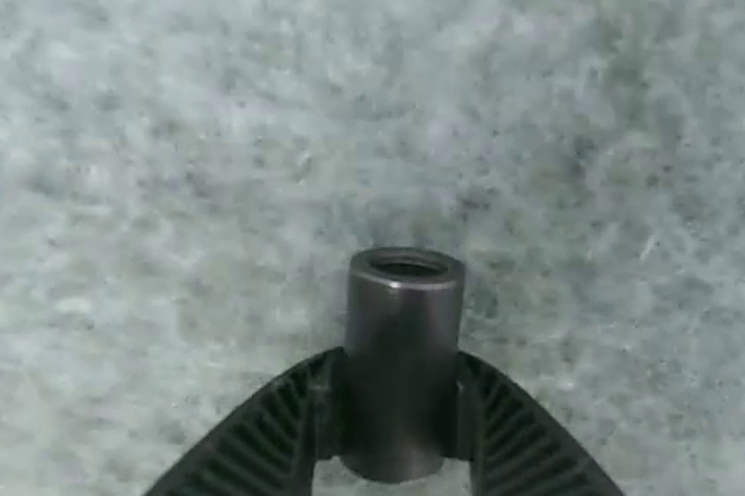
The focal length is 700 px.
Do you know how wide the dark metal sleeve is?
=> 18 millimeters
Could you work out the distance between the grey felt mat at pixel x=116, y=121 and the dark metal sleeve at pixel x=404, y=302?
1) 29 millimeters
2) 57 millimeters
3) 223 millimeters
4) 113 millimeters
=> 2
How long is the dark metal sleeve physically?
1) 67 millimeters
2) 40 millimeters
=> 2
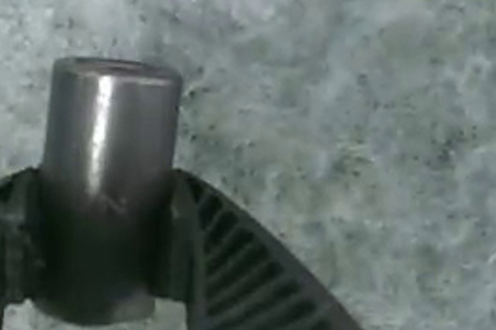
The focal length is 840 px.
Do you know how wide the sleeve is?
=> 19 millimeters
How long is the sleeve physically?
1) 79 millimeters
2) 38 millimeters
=> 2
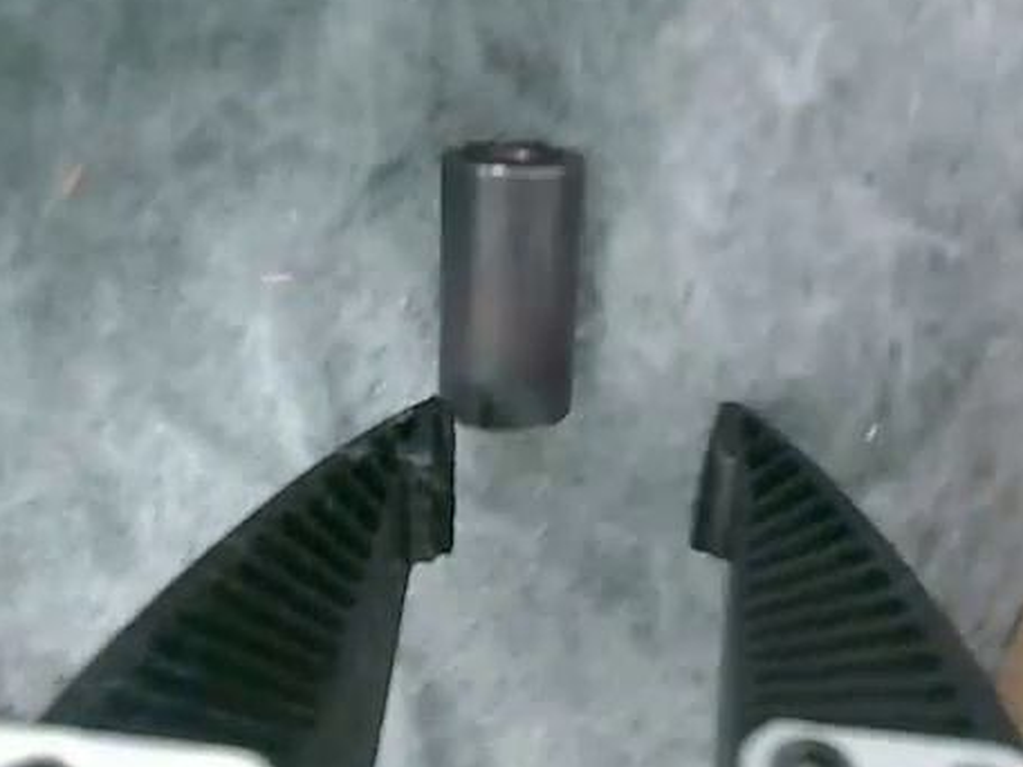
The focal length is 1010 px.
Do you know how wide the short dark cylindrical metal sleeve is?
=> 19 millimeters
How long is the short dark cylindrical metal sleeve physically?
1) 19 millimeters
2) 39 millimeters
=> 2
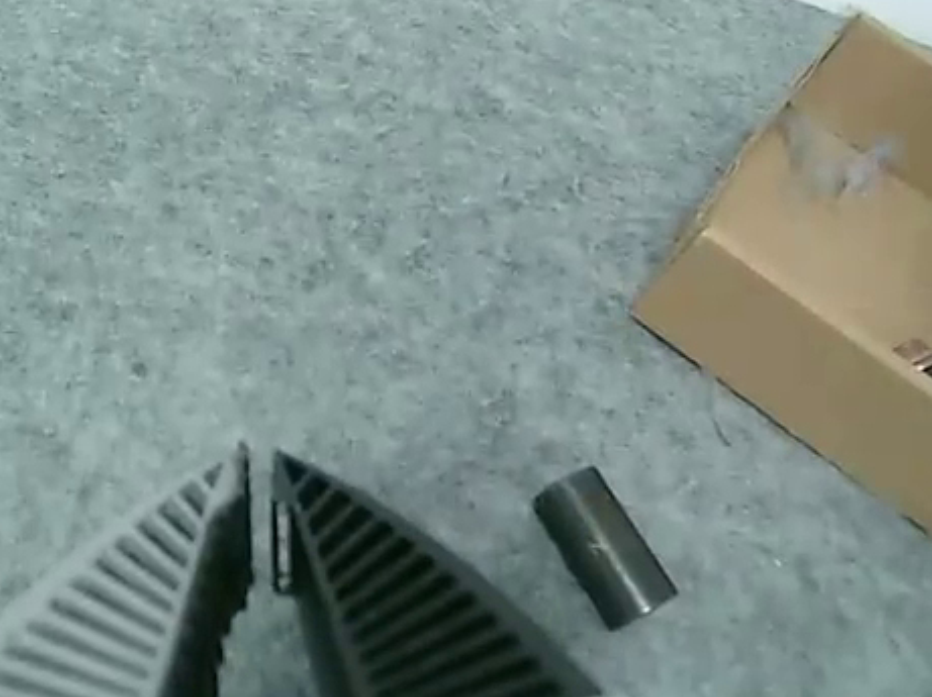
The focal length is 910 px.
Do you know how wide the loose sleeve is?
=> 16 millimeters
